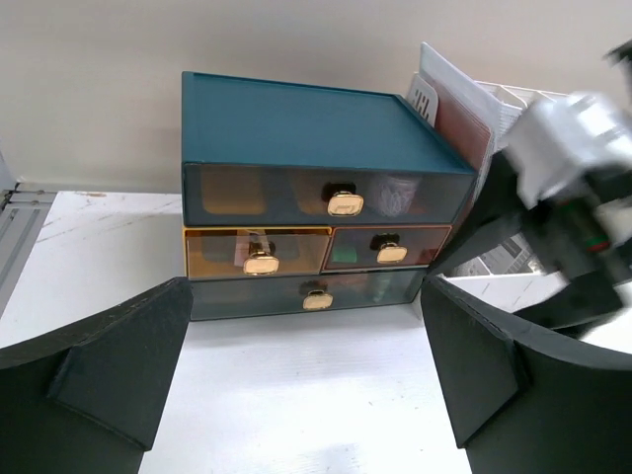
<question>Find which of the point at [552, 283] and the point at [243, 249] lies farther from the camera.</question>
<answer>point at [552, 283]</answer>
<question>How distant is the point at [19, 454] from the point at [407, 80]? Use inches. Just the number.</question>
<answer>27.8</answer>
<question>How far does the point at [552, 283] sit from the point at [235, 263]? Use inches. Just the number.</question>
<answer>19.0</answer>
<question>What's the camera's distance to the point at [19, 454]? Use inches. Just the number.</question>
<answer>2.7</answer>
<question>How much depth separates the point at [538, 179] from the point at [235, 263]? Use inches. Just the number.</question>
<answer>9.9</answer>
